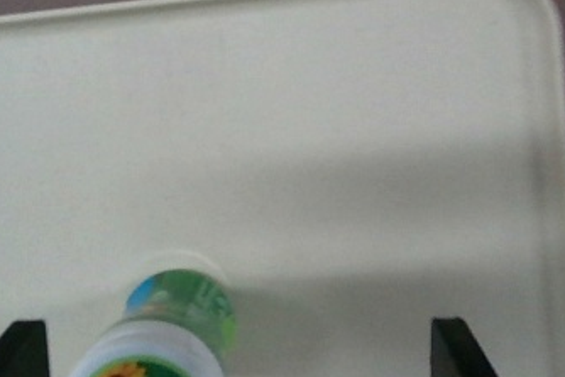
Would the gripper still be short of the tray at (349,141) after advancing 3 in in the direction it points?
Yes.

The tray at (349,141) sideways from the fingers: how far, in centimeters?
Right 3.8 cm.

